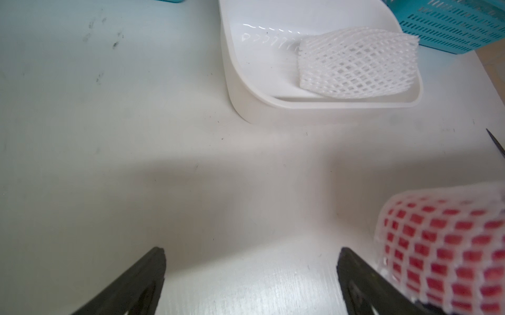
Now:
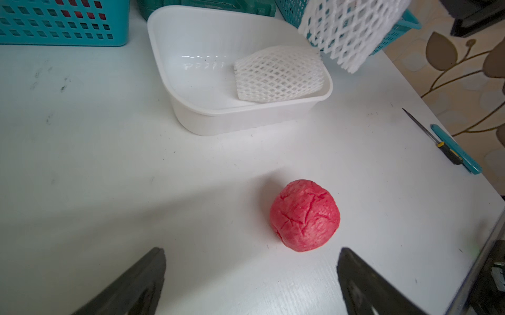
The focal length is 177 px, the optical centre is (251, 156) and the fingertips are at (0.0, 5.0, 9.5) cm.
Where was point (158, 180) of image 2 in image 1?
[201, 169]
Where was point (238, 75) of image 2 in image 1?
[308, 58]
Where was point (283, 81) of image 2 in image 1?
[363, 74]
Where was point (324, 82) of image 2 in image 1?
[412, 84]
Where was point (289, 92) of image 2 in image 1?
[365, 90]
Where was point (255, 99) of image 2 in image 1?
[320, 90]
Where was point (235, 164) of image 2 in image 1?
[284, 165]
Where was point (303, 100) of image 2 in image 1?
[382, 105]
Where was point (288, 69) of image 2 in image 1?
[373, 60]
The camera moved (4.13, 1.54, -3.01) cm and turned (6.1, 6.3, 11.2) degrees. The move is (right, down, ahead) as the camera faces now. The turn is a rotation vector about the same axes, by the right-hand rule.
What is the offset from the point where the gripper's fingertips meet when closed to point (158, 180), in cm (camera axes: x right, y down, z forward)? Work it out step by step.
Match in image 1: (201, 169)
Lens distortion: small
Corrected for the turn = (201, 169) rotated by (-6.1, -6.3, -11.2) degrees = (184, 201)
Shift in x = 184 − 158 = 26 px
Pixels from centre = 184 − 251 = -67 px
Depth = (focal length × move right − pixels from centre × move ahead) ÷ shift = (177 × 4.13 − (-67) × (-3.01)) ÷ 26 = (731.01 − 201.67) ÷ 26 = 529.34 ÷ 26 = 20.4 cm
Right of the camera = (x − centre x) × depth ÷ focal length = (158 − 251) × 20.4 ÷ 177 = -10.7 cm
Down from the camera = (y − centre y) × depth ÷ focal length = (180 − 156) × 20.4 ÷ 177 = 2.8 cm
From the fingertips = (right, down, depth) − fingertips = (-10.7, 2.8, 20.4) − (0.0, 5.0, 9.5) = (-10.7, -2.2, 10.9) cm
Is that point where the fingertips would close? no
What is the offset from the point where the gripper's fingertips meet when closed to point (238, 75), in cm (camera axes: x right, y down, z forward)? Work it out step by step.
Match in image 1: (308, 58)
Lens distortion: small
Corrected for the turn = (308, 58) rotated by (-6.1, -6.3, -11.2) degrees = (268, 77)
Shift in x = 268 − 238 = 30 px
Pixels from centre = 268 − 251 = 17 px
Depth = (focal length × move right − pixels from centre × move ahead) ÷ shift = (177 × 4.13 − 17 × (-3.01)) ÷ 30 = (731.01 − (-51.17)) ÷ 30 = 782.18 ÷ 30 = 26.1 cm
Right of the camera ≈ -2.0 cm
Down from the camera ≈ -11.2 cm
From the fingertips = (right, down, depth) − fingertips = (-2.0, -11.2, 26.1) − (0.0, 5.0, 9.5) = (-2.0, -16.2, 16.6) cm
Is that point where the fingertips would close? no
